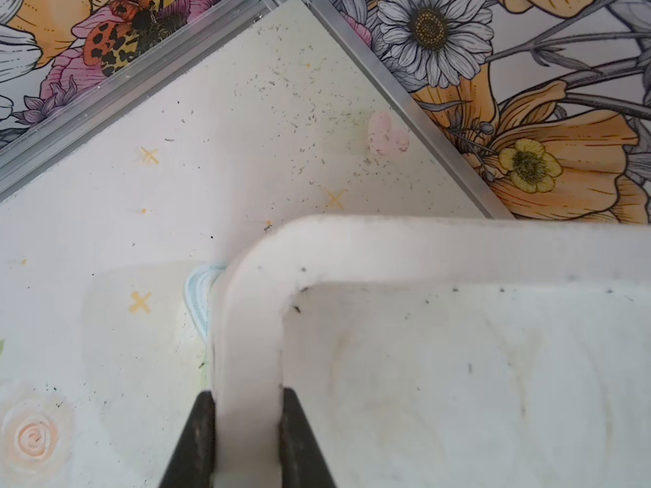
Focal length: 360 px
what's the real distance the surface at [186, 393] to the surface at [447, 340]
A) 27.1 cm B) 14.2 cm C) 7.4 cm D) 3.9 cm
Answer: A
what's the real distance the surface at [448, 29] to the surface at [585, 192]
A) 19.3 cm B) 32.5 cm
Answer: A
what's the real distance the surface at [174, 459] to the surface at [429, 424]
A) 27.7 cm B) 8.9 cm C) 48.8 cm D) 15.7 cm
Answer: B
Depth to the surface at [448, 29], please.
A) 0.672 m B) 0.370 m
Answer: B
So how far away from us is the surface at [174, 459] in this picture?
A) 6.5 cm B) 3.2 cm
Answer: A
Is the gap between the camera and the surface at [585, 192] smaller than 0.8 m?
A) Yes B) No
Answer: A
